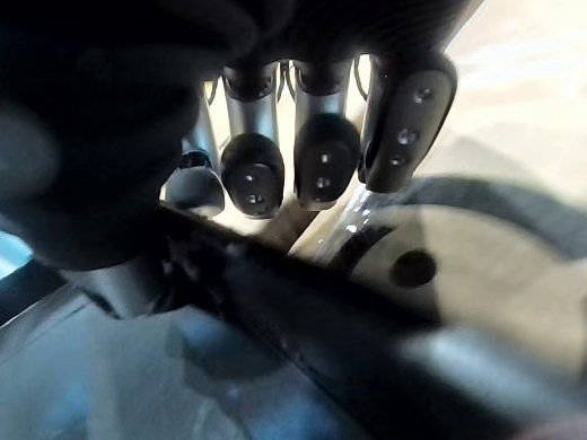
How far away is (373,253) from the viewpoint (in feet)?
0.329

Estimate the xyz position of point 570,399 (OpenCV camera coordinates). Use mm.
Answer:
(24, 15, 29)

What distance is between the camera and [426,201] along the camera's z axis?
0.378 ft

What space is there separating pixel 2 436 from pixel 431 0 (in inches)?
7.88

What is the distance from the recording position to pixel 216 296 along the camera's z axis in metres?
0.069

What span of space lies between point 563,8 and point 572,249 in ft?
0.351

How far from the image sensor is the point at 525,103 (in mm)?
126

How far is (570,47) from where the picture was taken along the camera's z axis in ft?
0.417

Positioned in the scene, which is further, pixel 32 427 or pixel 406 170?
pixel 32 427

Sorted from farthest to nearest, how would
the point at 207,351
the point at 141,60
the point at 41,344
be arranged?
the point at 41,344
the point at 207,351
the point at 141,60

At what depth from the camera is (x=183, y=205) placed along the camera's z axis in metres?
0.077

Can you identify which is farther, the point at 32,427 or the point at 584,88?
the point at 32,427

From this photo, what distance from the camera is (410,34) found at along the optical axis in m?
0.063

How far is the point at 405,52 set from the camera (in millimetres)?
66

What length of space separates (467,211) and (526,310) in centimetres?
4.5

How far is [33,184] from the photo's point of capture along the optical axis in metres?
0.062

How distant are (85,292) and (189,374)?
31 mm

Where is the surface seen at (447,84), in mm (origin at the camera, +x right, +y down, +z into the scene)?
(37, -33, 84)

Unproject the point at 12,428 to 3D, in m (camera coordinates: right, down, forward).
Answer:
(-0.114, 0.085, 0.133)

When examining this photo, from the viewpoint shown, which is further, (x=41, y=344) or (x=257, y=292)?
(x=41, y=344)

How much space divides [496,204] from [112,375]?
0.151 m

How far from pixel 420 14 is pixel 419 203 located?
62mm

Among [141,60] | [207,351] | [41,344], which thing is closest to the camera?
[141,60]
